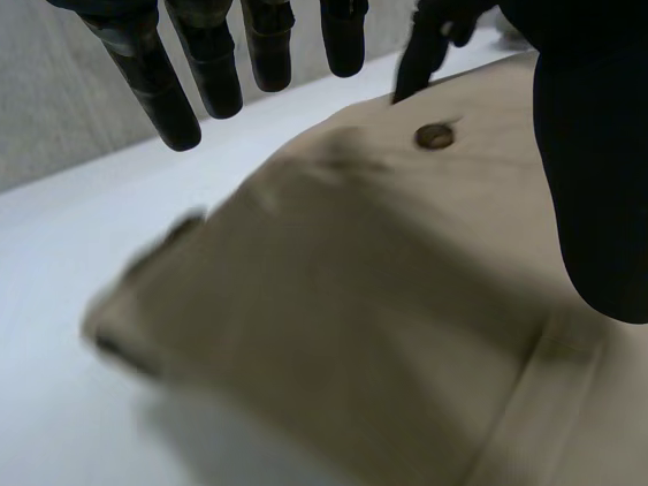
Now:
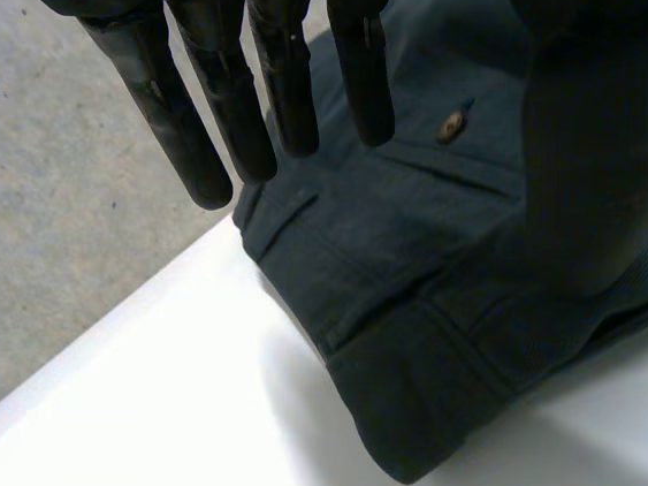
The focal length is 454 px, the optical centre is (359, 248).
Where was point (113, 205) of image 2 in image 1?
out of view
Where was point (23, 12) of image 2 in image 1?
out of view
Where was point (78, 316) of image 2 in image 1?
out of view
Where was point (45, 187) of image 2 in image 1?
out of view
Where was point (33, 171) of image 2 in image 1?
out of view
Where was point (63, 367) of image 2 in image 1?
out of view
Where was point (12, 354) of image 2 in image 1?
out of view
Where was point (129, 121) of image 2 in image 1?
out of view
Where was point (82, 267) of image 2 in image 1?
out of view
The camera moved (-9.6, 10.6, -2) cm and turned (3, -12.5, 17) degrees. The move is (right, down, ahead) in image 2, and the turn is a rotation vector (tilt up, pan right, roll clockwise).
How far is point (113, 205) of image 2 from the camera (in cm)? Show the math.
Same point in image 1: out of view, so can't triangulate
Depth: about 56.8 cm
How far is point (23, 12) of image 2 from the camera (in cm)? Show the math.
Same point in image 1: out of view, so can't triangulate
Depth: about 50.2 cm
